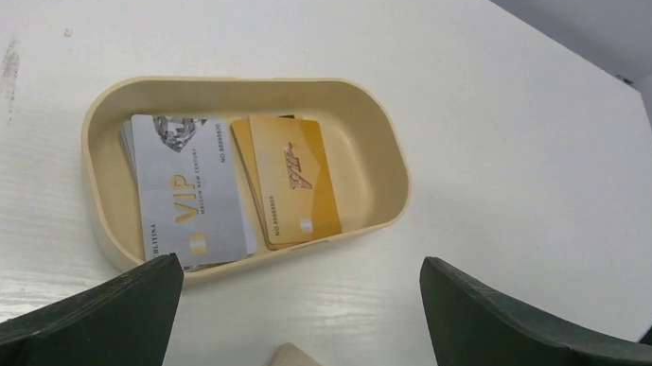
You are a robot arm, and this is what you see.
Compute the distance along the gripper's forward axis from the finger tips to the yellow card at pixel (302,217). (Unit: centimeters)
~8.2 cm
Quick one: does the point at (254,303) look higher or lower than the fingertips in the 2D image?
Lower
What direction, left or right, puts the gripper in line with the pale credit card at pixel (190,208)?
Left
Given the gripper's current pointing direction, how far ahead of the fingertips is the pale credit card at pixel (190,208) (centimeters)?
~6.2 cm
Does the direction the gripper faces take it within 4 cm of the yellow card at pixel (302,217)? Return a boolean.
False
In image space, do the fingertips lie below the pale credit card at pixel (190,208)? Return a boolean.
True
